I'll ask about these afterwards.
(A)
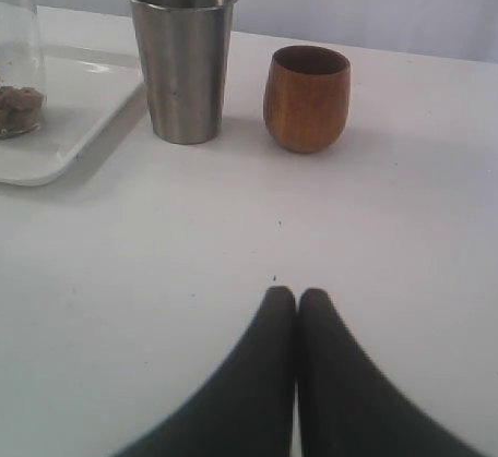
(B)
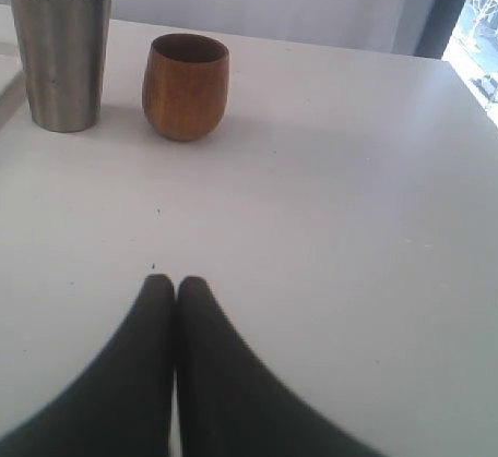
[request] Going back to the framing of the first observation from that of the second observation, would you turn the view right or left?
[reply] left
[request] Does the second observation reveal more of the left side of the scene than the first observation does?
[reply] no
